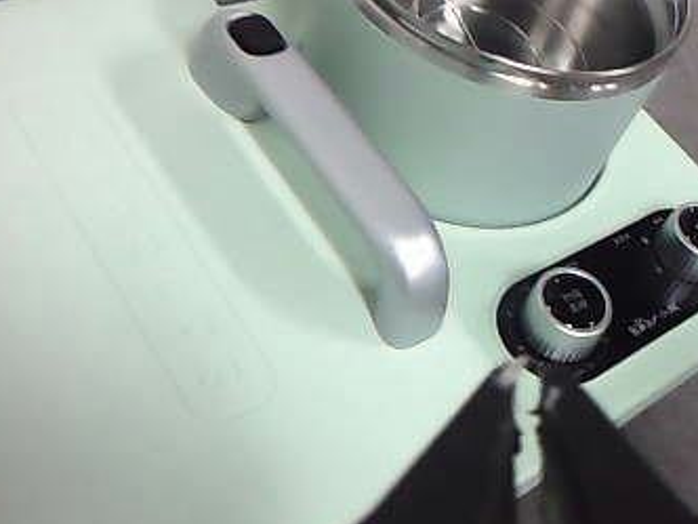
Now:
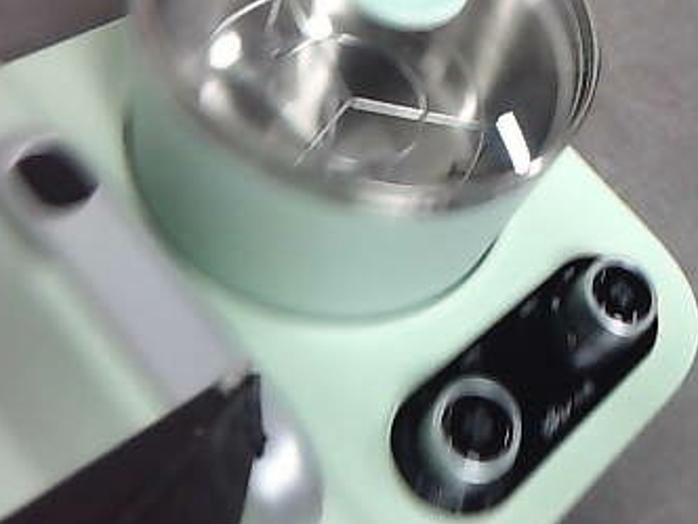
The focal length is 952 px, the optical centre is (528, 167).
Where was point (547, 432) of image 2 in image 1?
[634, 333]
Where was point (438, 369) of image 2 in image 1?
[541, 267]
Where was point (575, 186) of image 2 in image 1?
[664, 149]
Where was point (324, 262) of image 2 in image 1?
[453, 144]
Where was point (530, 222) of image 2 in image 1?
[625, 172]
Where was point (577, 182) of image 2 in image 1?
[666, 146]
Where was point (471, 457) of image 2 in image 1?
[567, 327]
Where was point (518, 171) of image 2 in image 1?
[620, 72]
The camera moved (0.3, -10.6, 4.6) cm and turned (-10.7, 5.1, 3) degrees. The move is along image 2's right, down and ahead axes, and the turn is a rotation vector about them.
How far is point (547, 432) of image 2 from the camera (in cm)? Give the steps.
Match in image 1: (634, 333)
Lens distortion: small
Without the rotation = (634, 333) rotated by (10.7, -5.1, -3) degrees = (551, 150)
Disparity in y = 150 - 432 = -282 px
Pixels from centre = 150 - 167 = -17 px
Depth = (focal length * move down - pixels from centre * move ahead) / disparity = (952 * (-10.6) - (-17) * 4.6) / (-282) = (-10091.2 - (-78.2)) / (-282) = -10013 / (-282) = 35.5 cm
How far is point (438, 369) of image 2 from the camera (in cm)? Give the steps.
Match in image 1: (541, 267)
Lens distortion: small
Without the rotation = (541, 267) rotated by (10.7, -5.1, -3) degrees = (457, 90)
Disparity in y = 90 - 369 = -279 px
Pixels from centre = 90 - 167 = -77 px
Depth = (focal length * move down - pixels from centre * move ahead) / disparity = (952 * (-10.6) - (-77) * 4.6) / (-279) = (-10091.2 - (-354.2)) / (-279) = -9737 / (-279) = 34.9 cm
